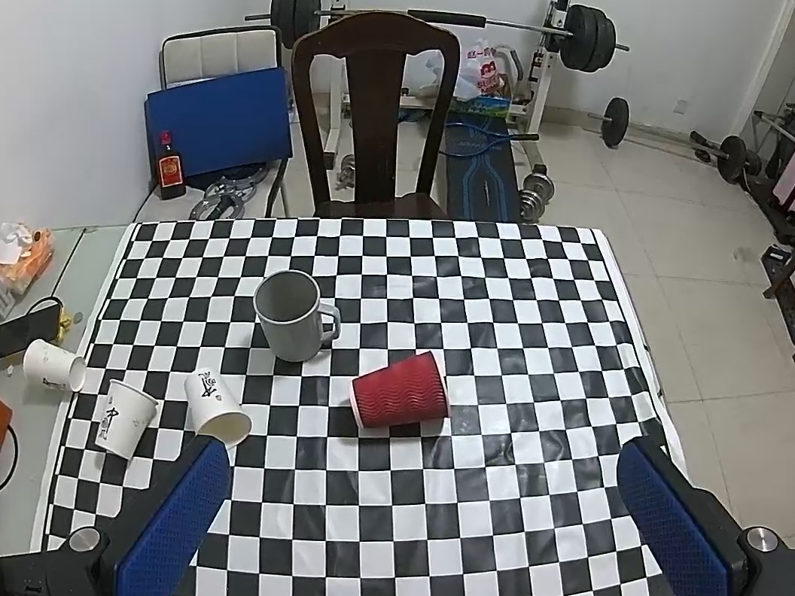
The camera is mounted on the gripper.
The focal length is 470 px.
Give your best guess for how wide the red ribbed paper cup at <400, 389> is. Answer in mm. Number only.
75
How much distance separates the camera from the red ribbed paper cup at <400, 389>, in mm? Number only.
527
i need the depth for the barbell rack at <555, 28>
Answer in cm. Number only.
175.9
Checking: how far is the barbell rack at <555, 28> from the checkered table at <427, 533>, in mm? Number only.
2054
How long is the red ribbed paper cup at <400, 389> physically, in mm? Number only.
112
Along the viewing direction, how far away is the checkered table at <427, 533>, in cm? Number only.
49.1
